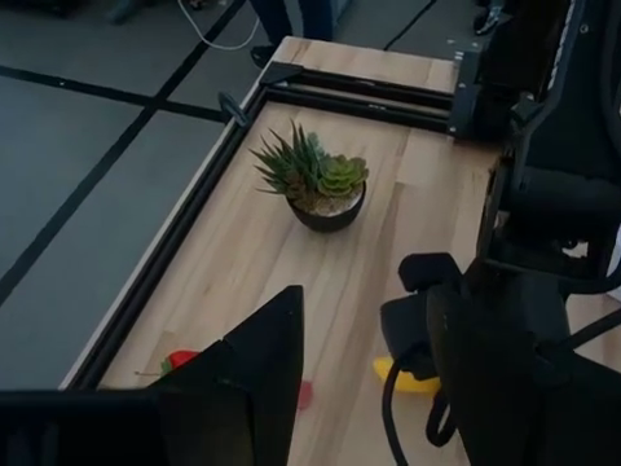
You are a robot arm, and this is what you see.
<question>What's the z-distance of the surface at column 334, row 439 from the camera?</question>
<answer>42.0 cm</answer>
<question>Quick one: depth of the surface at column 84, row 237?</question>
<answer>166.5 cm</answer>
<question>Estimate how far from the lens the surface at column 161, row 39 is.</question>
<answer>244.8 cm</answer>
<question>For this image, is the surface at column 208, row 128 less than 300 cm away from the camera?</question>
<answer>yes</answer>
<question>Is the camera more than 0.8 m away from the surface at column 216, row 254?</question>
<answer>no</answer>
